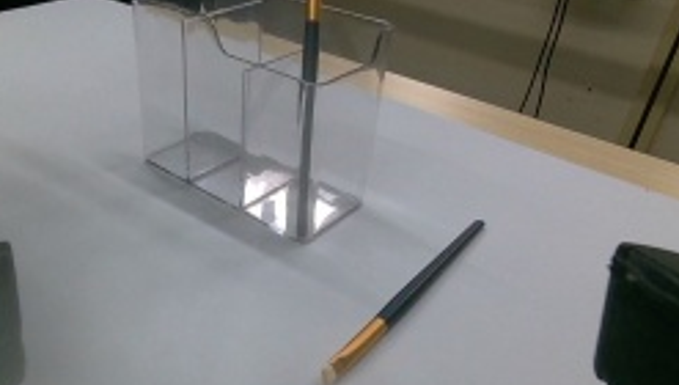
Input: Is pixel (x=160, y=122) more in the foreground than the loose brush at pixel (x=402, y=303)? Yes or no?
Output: No.
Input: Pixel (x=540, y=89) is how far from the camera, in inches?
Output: 60.5 in.
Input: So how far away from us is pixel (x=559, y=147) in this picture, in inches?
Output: 19.1 in.
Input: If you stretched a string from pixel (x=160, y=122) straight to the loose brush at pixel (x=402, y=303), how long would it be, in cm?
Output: 16.8 cm.
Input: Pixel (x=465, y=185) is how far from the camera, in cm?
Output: 37.4 cm.
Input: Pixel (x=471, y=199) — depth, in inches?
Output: 14.2 in.
